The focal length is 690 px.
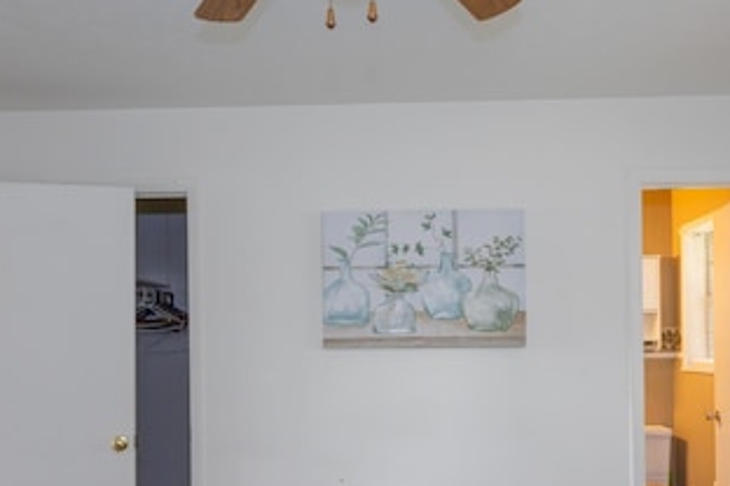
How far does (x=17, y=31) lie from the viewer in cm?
257

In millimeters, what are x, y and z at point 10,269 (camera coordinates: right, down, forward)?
(-1461, 128, 2937)

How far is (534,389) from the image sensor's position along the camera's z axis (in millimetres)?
2996

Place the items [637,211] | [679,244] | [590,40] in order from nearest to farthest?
[590,40] → [637,211] → [679,244]

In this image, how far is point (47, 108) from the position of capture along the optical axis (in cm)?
334

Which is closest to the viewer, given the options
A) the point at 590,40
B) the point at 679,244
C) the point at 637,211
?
the point at 590,40

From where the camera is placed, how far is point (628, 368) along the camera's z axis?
297 cm

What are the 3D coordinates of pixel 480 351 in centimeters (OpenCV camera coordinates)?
(52, 50, 304)

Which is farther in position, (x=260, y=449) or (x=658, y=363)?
(x=658, y=363)

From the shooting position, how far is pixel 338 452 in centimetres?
303

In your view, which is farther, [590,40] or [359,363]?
[359,363]

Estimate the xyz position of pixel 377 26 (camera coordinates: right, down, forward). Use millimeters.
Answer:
(51, -729, 2519)

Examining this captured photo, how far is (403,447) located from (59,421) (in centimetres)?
147

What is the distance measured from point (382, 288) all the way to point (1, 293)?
62.4 inches

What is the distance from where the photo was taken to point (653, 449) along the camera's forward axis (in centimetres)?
420

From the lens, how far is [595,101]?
3167 millimetres

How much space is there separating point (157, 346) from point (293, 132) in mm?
2522

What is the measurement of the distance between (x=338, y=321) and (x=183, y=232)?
2.42 metres

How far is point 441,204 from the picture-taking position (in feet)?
10.3

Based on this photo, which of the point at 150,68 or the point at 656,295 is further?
the point at 656,295

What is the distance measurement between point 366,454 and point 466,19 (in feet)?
5.99

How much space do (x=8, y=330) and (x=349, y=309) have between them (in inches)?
55.8

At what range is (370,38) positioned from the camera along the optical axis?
2.60 metres
